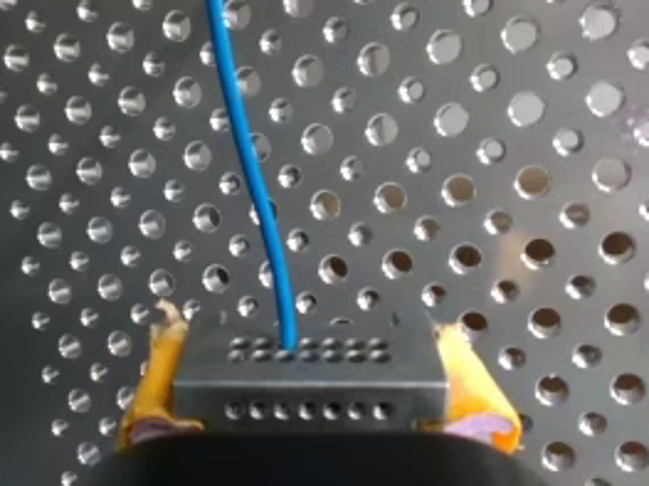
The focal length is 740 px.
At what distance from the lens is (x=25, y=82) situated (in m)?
0.25

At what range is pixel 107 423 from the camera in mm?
263

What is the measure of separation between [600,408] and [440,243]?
0.214ft

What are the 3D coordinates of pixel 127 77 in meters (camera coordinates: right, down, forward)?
(-0.063, -0.053, 0.238)

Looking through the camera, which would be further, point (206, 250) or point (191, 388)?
point (206, 250)

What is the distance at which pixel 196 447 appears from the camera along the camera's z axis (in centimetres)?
8.6

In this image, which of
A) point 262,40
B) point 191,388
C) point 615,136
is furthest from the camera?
point 262,40

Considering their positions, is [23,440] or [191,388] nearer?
[191,388]

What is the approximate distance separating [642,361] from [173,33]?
0.553 feet

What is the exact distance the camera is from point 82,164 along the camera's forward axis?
247mm

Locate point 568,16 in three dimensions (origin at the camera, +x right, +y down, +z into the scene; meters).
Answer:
(0.065, -0.060, 0.201)

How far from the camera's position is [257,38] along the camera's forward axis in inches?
8.83

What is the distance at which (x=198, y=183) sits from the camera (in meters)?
0.24

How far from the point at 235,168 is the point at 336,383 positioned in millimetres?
130

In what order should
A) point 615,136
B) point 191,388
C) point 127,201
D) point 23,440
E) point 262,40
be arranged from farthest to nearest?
1. point 23,440
2. point 127,201
3. point 262,40
4. point 615,136
5. point 191,388

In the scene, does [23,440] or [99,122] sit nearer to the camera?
[99,122]

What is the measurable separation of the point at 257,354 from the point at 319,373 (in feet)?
0.04

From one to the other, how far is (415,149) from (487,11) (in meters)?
0.04

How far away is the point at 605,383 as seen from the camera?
214 millimetres

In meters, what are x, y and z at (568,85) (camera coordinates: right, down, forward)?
(0.066, -0.042, 0.204)

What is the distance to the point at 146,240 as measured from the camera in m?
0.24

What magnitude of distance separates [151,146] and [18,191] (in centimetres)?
5.5

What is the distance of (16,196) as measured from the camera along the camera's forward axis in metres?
0.26
